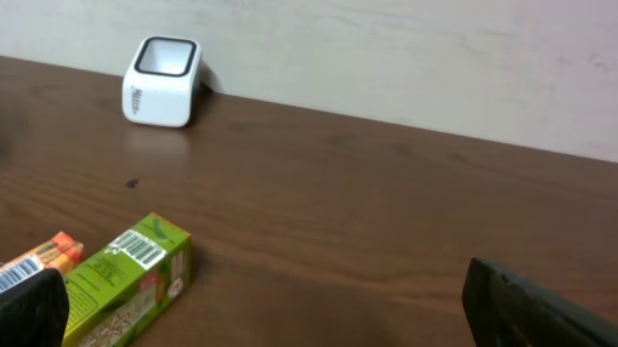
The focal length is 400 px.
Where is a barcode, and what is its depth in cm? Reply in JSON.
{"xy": [24, 265], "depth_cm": 23.0}
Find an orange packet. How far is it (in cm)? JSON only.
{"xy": [57, 254], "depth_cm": 24.1}
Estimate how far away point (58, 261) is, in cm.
23.7
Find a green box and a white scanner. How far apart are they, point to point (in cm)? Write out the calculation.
Green box: at (128, 283), depth ~ 22.1 cm
White scanner: at (162, 75), depth ~ 48.4 cm
Difference in the image plane ~ 17.5 cm
Depth difference = 48.4 - 22.1 = 26.3 cm
Distance = sqrt(difference in the image plane**2 + depth difference**2) = sqrt(17.5**2 + 26.3**2) = 31.6 cm
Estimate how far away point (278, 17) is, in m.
0.537
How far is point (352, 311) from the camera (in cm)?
29.0
